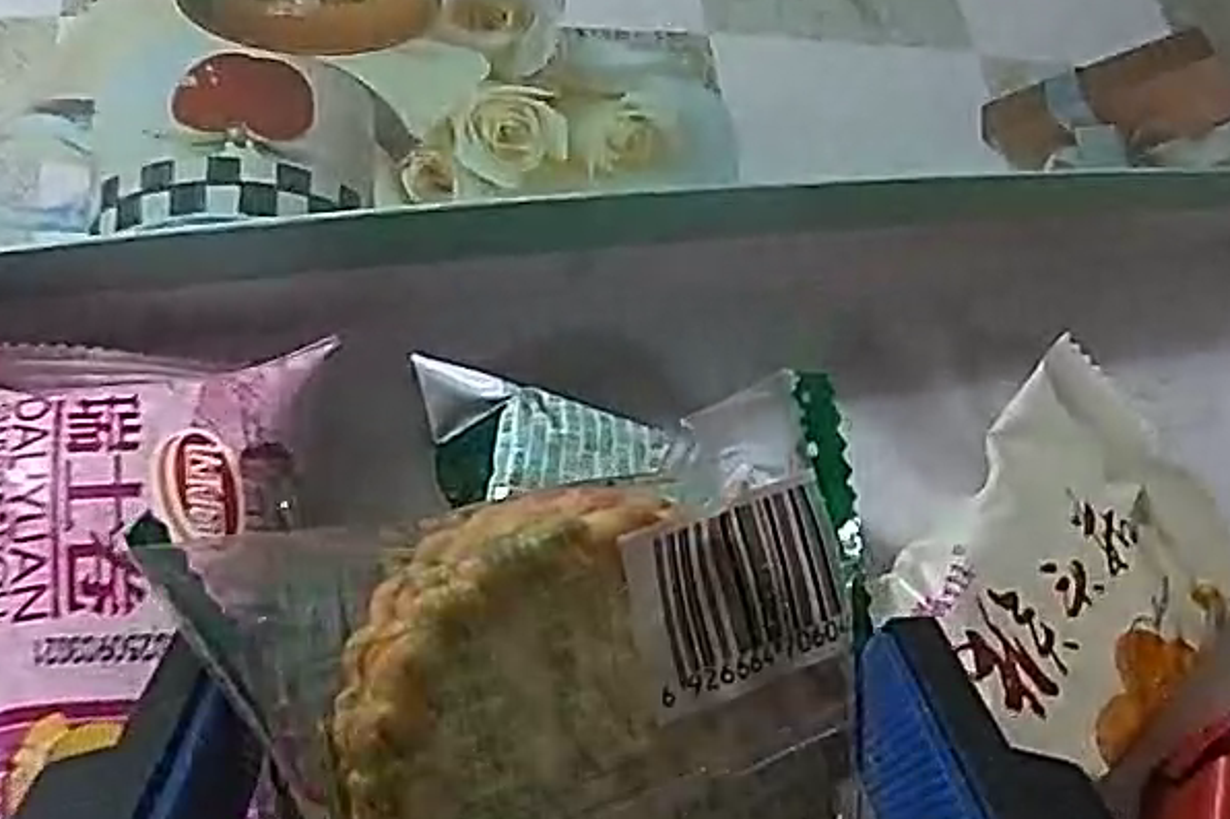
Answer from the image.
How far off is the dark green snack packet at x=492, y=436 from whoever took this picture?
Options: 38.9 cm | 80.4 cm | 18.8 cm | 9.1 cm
18.8 cm
